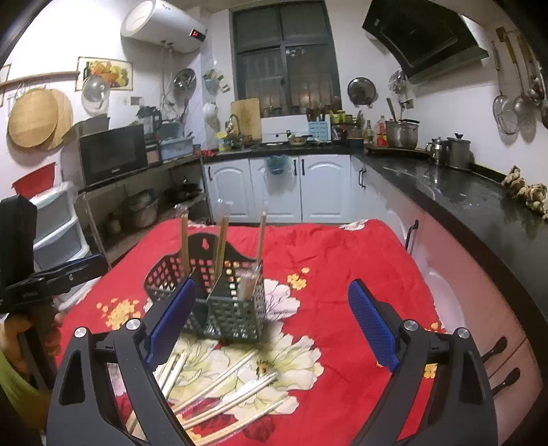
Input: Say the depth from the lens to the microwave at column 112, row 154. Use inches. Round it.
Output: 31in from the camera.
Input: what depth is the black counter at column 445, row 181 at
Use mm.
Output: Depth: 459mm.
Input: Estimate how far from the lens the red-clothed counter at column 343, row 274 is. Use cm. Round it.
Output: About 40cm.
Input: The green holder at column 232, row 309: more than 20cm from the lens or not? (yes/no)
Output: Yes
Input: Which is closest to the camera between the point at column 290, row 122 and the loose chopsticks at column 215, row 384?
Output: The loose chopsticks at column 215, row 384, it seems.
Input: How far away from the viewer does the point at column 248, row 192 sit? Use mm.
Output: Around 1785mm.
